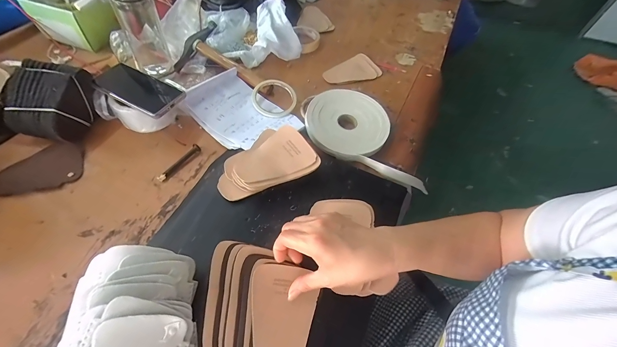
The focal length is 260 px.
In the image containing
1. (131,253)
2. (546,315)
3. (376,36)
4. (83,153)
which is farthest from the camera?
(376,36)

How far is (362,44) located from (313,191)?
0.477 metres

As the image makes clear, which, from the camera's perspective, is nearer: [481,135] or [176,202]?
[176,202]

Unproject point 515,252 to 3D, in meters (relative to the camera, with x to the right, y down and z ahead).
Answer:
(0.259, 0.099, 0.329)

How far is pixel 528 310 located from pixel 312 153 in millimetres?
311

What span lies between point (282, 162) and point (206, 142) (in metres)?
0.171

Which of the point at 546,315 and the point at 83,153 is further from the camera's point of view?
the point at 83,153

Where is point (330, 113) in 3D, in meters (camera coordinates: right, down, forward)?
(0.043, -0.117, 0.519)

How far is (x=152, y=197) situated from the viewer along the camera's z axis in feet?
1.405

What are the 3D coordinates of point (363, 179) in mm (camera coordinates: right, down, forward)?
(93, 11, 446)

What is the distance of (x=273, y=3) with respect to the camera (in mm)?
610

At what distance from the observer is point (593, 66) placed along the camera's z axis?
184.2cm

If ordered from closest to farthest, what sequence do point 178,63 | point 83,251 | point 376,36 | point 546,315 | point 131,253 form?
point 546,315, point 131,253, point 83,251, point 178,63, point 376,36

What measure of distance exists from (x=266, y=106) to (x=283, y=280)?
1.189ft

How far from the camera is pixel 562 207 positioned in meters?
0.284

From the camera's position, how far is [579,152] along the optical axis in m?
1.500

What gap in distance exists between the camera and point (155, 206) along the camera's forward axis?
42.0 cm

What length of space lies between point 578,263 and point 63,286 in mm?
572

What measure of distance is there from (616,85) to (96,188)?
273.4cm

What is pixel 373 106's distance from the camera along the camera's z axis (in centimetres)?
53.4

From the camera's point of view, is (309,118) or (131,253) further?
(309,118)

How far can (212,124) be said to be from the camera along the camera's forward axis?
511 mm

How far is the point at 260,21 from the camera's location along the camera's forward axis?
0.618m
